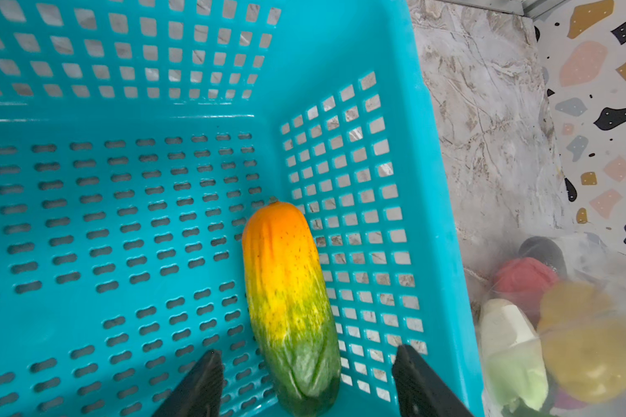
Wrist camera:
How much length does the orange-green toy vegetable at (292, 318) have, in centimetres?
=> 11.7
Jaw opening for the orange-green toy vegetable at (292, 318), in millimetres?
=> 45
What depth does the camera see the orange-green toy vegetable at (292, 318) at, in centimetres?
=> 15.0
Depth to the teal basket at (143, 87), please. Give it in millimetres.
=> 149
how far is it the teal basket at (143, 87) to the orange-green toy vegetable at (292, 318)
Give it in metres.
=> 0.141
